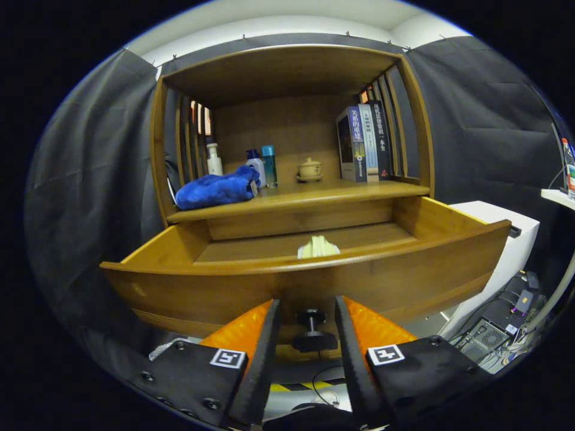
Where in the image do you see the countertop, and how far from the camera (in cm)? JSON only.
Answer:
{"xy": [338, 193], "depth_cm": 36.8}

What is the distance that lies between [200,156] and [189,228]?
0.27 m

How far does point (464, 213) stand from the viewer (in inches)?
8.33

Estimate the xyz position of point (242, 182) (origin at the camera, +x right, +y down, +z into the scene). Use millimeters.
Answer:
(-93, -77, 393)

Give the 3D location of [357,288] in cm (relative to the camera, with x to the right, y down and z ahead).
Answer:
(5.4, 6.6, 13.7)

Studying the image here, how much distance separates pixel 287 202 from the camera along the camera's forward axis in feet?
1.17

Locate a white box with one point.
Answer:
[512, 244]

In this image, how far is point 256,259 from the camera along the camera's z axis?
0.39 m

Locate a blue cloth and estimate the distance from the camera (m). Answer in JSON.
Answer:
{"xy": [217, 189], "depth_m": 0.387}

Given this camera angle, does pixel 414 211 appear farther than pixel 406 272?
Yes

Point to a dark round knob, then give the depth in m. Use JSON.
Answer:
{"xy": [311, 322], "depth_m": 0.128}

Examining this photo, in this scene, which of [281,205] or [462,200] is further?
[462,200]

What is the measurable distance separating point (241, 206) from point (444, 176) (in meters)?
1.25

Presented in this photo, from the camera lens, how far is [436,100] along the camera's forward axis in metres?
0.79

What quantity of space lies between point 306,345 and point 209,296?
0.299 ft

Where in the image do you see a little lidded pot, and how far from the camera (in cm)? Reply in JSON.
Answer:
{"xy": [310, 169], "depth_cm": 59.4}

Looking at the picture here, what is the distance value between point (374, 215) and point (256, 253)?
1.036ft

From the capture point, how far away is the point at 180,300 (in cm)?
15.0

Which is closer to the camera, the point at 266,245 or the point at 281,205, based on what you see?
the point at 281,205

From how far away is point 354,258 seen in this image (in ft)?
0.43

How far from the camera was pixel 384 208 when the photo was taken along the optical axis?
468 millimetres

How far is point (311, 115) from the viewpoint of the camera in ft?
2.06
